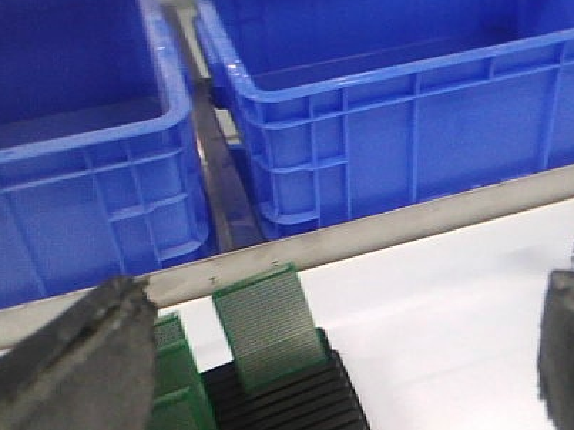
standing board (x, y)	<268, 325>
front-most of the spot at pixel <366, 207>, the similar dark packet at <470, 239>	No similar dark packet in this image
